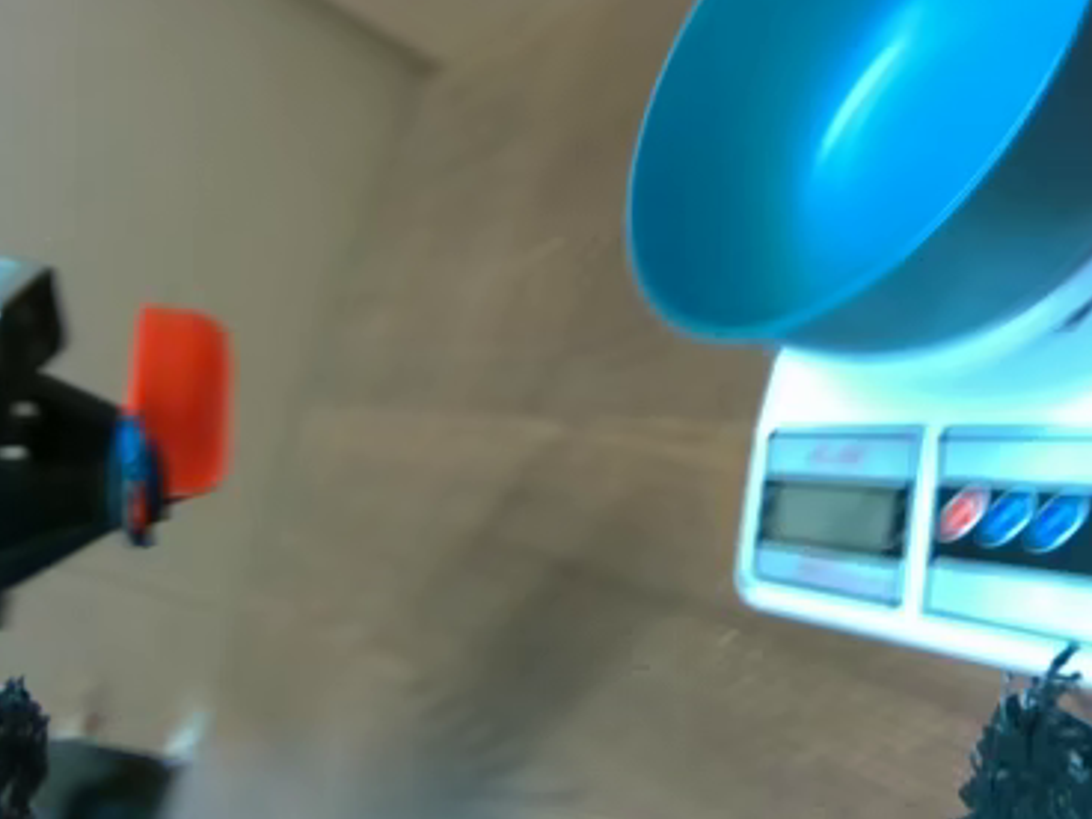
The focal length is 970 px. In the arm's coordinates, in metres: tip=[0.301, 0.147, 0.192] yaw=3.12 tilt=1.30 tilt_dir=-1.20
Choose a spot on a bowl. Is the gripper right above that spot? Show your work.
Bowl: at (879, 99)
Where the gripper would land: right of the image
Error right in the image: about -0.010 m
Error up in the image: about 0.253 m
Image right, in the arm's axes = (cos(yaw), sin(yaw)) = (cos(3.12), sin(3.12)) = (-1.000, 0.022)
Image up, in the arm's axes = (-sin(yaw), cos(yaw)) = (-0.022, -1.000)
Move = error right * image right + error up * image up = -0.010 * (-1.000, 0.022) + 0.253 * (-0.022, -1.000) = (0.004, -0.253) m
New position = tip + move = (0.301, 0.147) + (0.004, -0.253) = (0.305, -0.106) m
Distance to move = sqrt(0.004^2 + (-0.253)^2) = 0.253 m
Lined up (within 0.02 m)? 0.253 >= 0.02, so no
